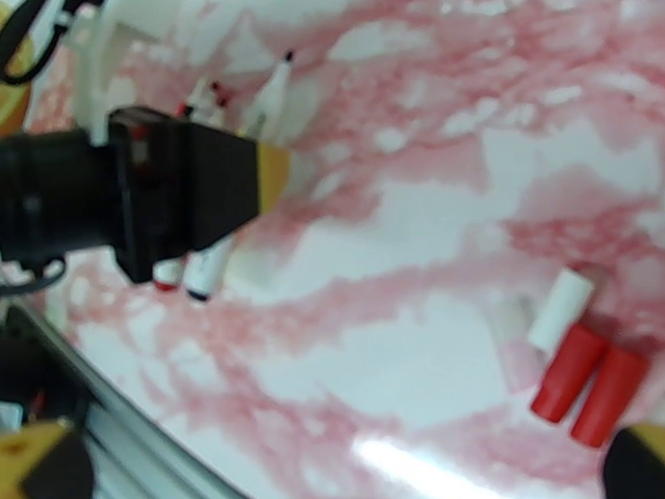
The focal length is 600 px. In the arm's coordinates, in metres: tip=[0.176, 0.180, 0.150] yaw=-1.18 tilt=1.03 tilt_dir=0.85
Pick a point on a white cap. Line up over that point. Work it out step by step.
White cap: at (558, 313)
Where the gripper would land: (581, 434)
Error right in the image ≈ -0.007 m
Error up in the image ≈ 0.047 m
Image right, in the arm's axes = (cos(yaw), sin(yaw)) = (cos(-1.18), sin(-1.18)) = (0.381, -0.925)
Image up, in the arm's axes = (-sin(yaw), cos(yaw)) = (0.925, 0.381)
Move = error right · image right + error up · image up = -0.007 · (0.381, -0.925) + 0.047 · (0.925, 0.381) = (0.041, 0.024) m
New position = tip + move = (0.176, 0.180) + (0.041, 0.024) = (0.217, 0.204) m
Length of the move = √(0.041² + 0.024²) = 0.048 m
Lined up before moving (within 0.02 m)? 0.048 ≥ 0.02, so no
